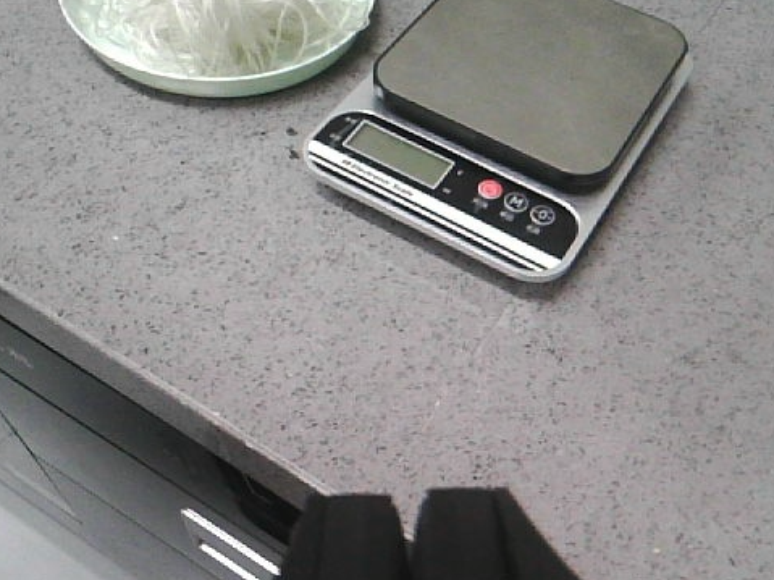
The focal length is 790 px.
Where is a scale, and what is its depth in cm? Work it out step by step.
Location: (495, 131)
Endpoints: (397, 41), (623, 180)
Apparent size = √((623 − 397)² + (180 − 41)²) = 265 px
Physical size ≈ 14.1 cm
Distance from the camera = focal length × physical size ÷ apparent size = 790 × 14.1 ÷ 265 = 42.0 cm
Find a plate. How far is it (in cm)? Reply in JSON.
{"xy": [117, 55], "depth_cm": 43.5}
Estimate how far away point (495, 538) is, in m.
0.099
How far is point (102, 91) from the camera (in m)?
0.444
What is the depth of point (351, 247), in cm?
39.5
